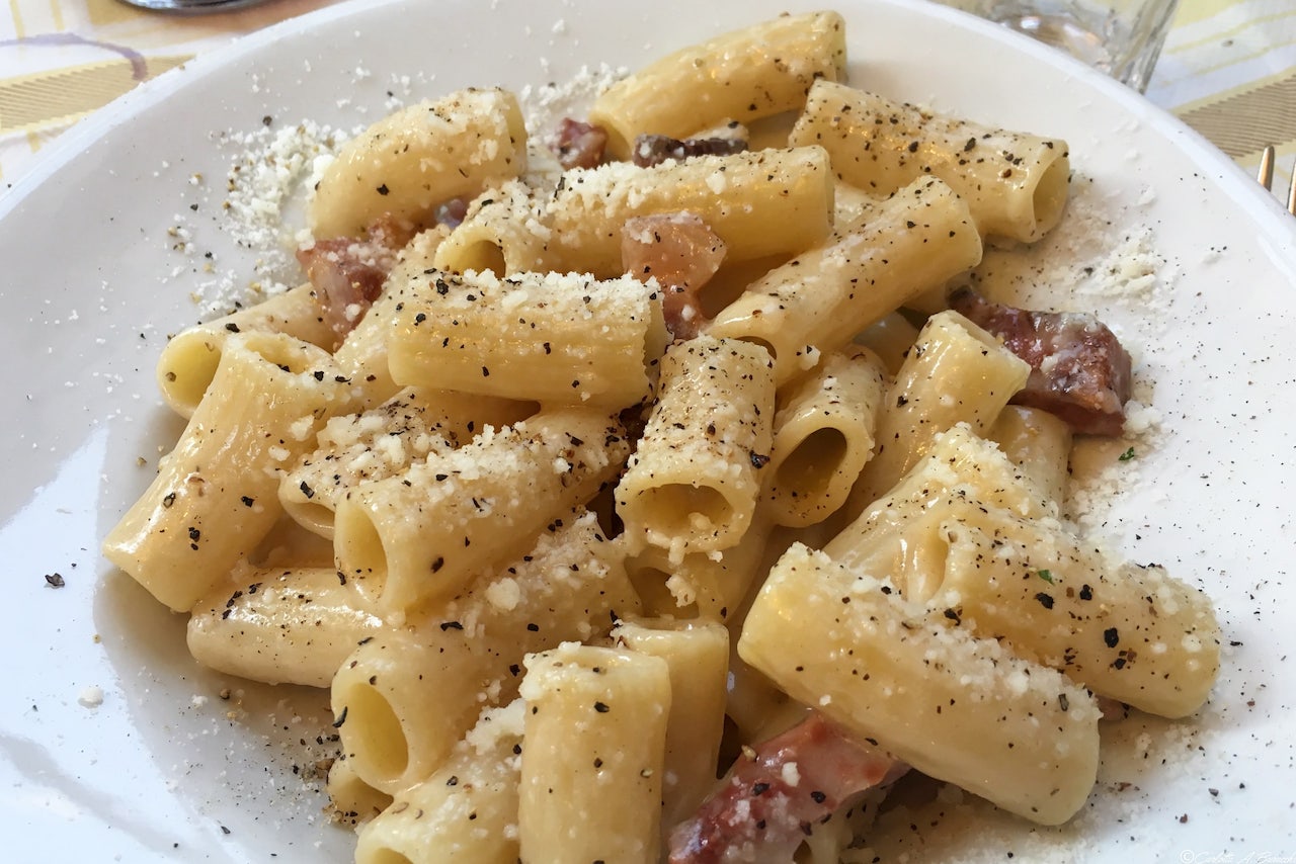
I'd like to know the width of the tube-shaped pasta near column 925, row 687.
approx. 0.7 inches
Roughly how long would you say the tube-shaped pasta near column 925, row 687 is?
approx. 1.8 inches
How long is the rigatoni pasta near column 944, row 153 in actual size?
approx. 1.8 inches
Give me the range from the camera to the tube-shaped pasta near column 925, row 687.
approx. 7.1 inches
